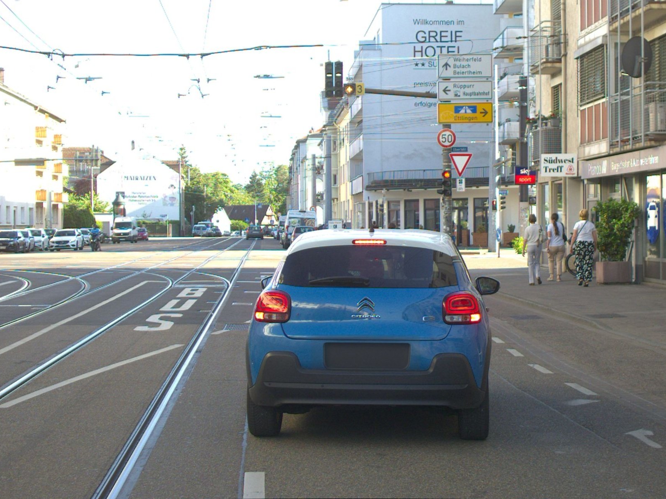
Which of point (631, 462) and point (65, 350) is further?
point (65, 350)

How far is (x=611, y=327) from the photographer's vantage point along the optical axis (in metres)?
20.8

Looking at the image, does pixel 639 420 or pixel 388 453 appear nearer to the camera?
pixel 388 453

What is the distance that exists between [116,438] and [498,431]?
8.65 feet

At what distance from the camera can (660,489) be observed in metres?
8.27

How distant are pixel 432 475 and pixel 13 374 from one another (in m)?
6.66

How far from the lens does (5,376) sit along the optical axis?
551 inches

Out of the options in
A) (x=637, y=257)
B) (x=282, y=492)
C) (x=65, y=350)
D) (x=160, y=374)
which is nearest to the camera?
(x=282, y=492)

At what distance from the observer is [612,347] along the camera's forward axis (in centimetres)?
1777

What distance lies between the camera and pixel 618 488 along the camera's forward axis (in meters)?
8.27

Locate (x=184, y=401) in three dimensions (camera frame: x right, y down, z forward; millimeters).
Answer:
(-1257, 1281, 12060)

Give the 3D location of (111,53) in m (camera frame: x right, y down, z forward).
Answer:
(-5.17, -4.56, 33.28)

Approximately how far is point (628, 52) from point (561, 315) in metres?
9.84

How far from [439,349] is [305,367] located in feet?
2.89

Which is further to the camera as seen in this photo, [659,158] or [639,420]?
[659,158]

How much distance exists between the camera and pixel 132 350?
1688 centimetres

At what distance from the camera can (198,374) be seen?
14.2 metres

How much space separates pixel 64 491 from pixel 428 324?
8.60ft

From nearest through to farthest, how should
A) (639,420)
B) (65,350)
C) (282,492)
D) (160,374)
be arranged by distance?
(282,492)
(639,420)
(160,374)
(65,350)

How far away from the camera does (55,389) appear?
1285 cm

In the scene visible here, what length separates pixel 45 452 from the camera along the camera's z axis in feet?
31.0

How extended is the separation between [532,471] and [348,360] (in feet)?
4.52

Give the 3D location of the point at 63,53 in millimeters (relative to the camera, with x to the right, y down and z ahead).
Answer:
(-6273, -4525, 33149)
